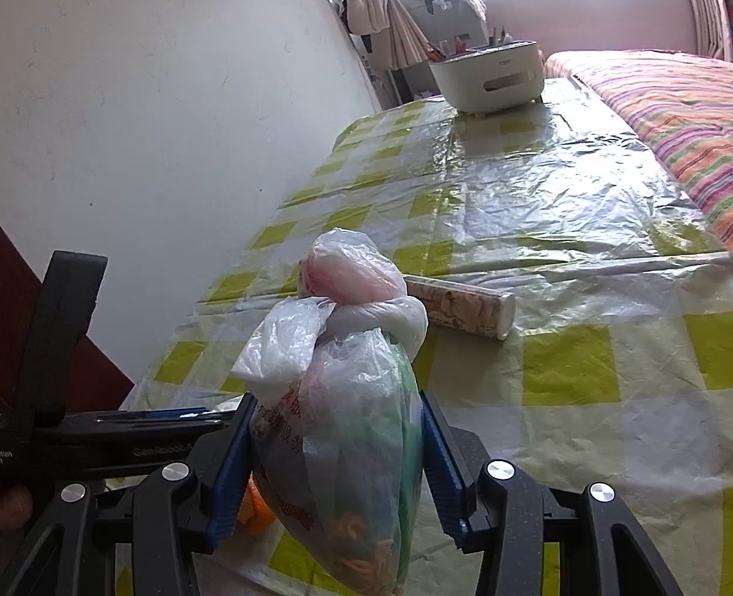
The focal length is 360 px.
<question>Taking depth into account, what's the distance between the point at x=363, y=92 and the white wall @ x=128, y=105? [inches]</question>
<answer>43.2 inches</answer>
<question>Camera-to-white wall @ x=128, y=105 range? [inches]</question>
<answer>19.4 inches</answer>
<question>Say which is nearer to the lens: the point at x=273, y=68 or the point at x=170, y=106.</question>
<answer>the point at x=170, y=106</answer>
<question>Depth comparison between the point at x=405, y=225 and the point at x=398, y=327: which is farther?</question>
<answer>the point at x=405, y=225</answer>
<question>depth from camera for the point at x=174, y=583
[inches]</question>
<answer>1.5 inches</answer>
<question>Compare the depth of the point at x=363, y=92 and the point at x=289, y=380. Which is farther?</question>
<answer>the point at x=363, y=92</answer>
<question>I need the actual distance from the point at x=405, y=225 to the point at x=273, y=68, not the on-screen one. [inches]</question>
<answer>32.5 inches</answer>
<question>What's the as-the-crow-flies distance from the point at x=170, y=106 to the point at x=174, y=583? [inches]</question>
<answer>31.0 inches</answer>
